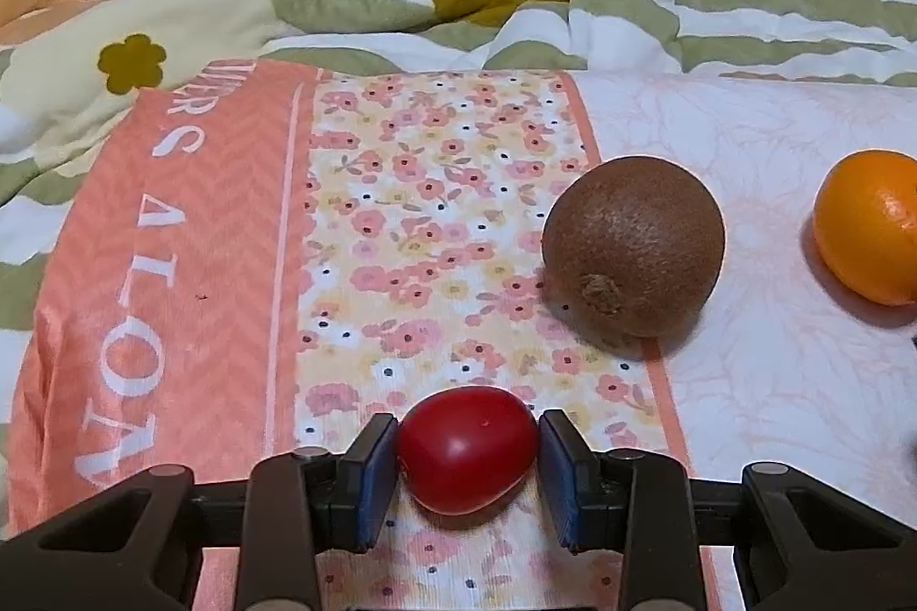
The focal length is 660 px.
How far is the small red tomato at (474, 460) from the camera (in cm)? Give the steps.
True size ≈ 2.8 cm
Endpoints: (447, 390), (490, 503)
Size in pixels = √((490 − 447)² + (503 − 390)²) = 121 px
Distance from the camera = focal length × true size ÷ size in pixels = 660 × 2.8 ÷ 121 = 15.3 cm
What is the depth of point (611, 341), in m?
0.196
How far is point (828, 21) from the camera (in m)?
0.690
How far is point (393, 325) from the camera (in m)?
0.195
